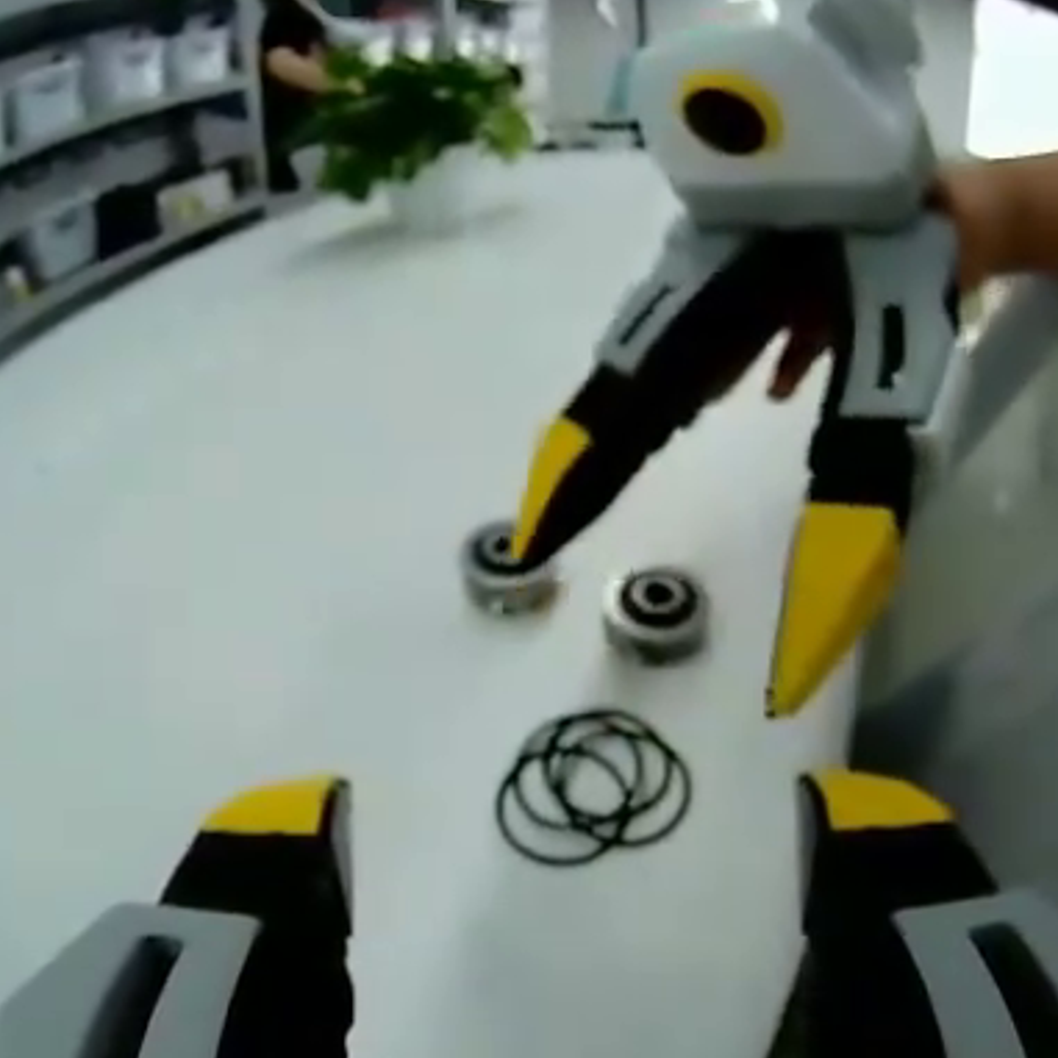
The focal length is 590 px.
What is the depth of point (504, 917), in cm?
14.7
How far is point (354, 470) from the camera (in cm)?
32.6
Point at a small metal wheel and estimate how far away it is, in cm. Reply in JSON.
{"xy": [659, 609], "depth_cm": 21.5}
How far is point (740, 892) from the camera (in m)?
0.149
